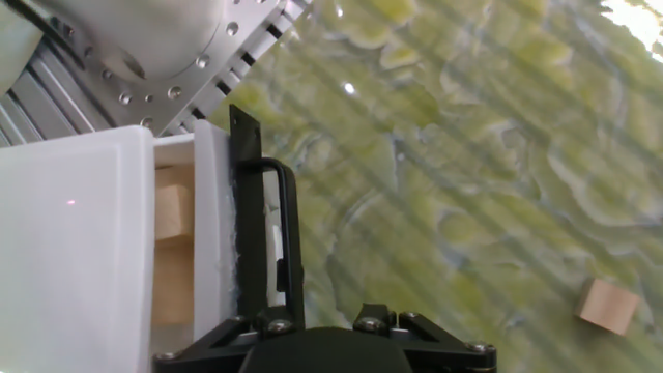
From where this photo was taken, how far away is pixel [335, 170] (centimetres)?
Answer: 44.4
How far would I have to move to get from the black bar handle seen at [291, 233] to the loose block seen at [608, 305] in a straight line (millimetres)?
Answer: 232
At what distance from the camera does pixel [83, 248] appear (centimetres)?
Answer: 26.2
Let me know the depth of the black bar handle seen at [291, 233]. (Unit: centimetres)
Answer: 27.3
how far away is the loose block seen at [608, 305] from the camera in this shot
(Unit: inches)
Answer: 13.0
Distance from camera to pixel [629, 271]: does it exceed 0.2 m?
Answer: Yes
